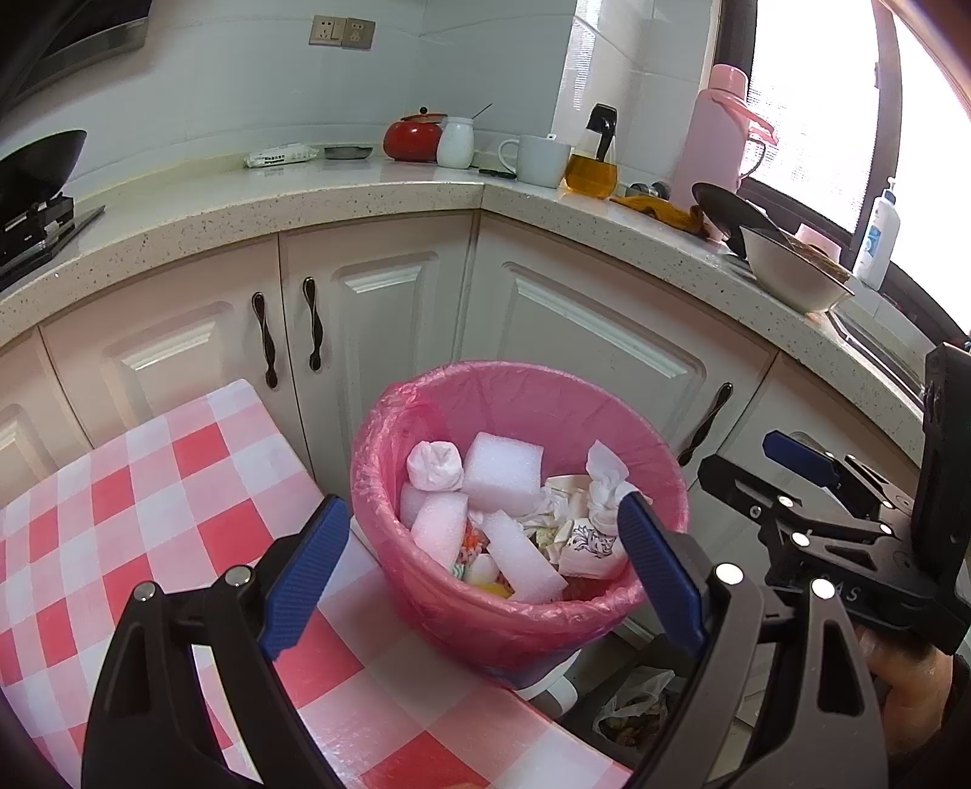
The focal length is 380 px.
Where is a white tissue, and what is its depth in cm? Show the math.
Position in the image: (433, 461)
Endpoints: (407, 466), (462, 466)
Apparent size = 462 - 407 = 55 px
True size: about 4.7 cm
Depth = focal length * true size / apparent size = 380 * 4.7 / 55 = 32.5 cm
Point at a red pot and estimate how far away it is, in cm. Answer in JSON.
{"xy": [412, 138], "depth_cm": 64.3}
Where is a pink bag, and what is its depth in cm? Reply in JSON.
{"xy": [544, 406], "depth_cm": 36.3}
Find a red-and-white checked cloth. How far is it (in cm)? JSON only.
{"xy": [187, 497], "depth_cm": 24.0}
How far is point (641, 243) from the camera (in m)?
0.34
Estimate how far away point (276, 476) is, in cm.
28.4
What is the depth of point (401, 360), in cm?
58.4
